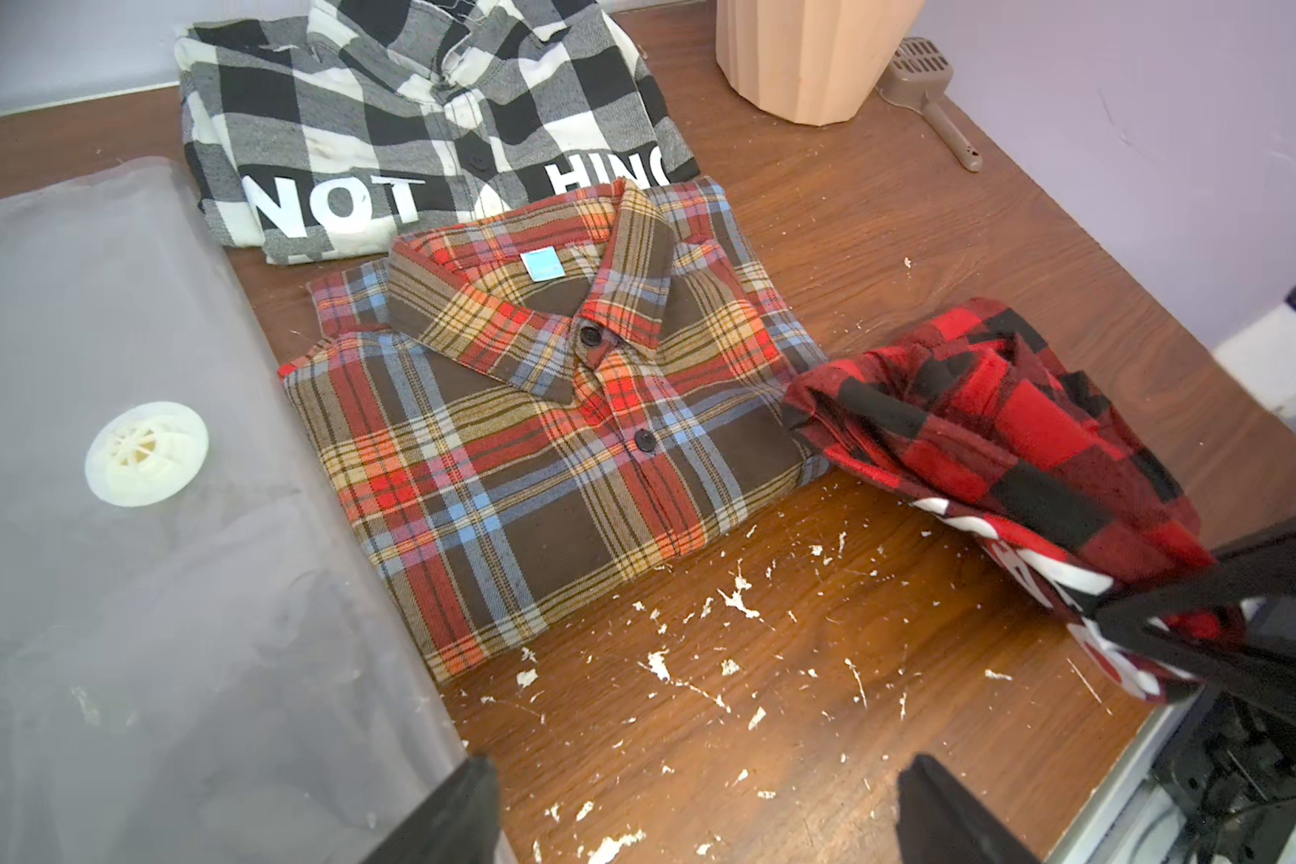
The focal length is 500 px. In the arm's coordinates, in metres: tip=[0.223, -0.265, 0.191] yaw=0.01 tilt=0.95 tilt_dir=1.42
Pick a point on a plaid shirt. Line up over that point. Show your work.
Plaid shirt: at (548, 435)
Where the gripper would land: (622, 746)
Gap right in the image ~ -0.051 m
Gap up in the image ~ 0.143 m
Image right, in the arm's axes = (cos(yaw), sin(yaw)) = (cos(0.01), sin(0.01)) = (1.000, 0.010)
Image up, in the arm's axes = (-sin(yaw), cos(yaw)) = (-0.010, 1.000)
Move = gap right * image right + gap up * image up = -0.051 * (1.000, 0.010) + 0.143 * (-0.010, 1.000) = (-0.052, 0.142) m
Target = tip + move = (0.223, -0.265) + (-0.052, 0.142) = (0.171, -0.123) m
Length of the move = sqrt((-0.052)**2 + 0.142**2) = 0.151 m
Lined up already (within 0.02 m)? 0.151 >= 0.02, so no
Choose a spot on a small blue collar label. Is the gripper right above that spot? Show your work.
Small blue collar label: at (543, 266)
Where the gripper would land: (622, 746)
Gap right in the image ~ -0.065 m
Gap up in the image ~ 0.240 m
Image right, in the arm's axes = (cos(yaw), sin(yaw)) = (cos(0.01), sin(0.01)) = (1.000, 0.010)
Image up, in the arm's axes = (-sin(yaw), cos(yaw)) = (-0.010, 1.000)
Move = gap right * image right + gap up * image up = -0.065 * (1.000, 0.010) + 0.240 * (-0.010, 1.000) = (-0.067, 0.239) m
Target = tip + move = (0.223, -0.265) + (-0.067, 0.239) = (0.156, -0.026) m
Length of the move = sqrt((-0.067)**2 + 0.239**2) = 0.248 m
Lined up (within 0.02 m)? 0.248 >= 0.02, so no
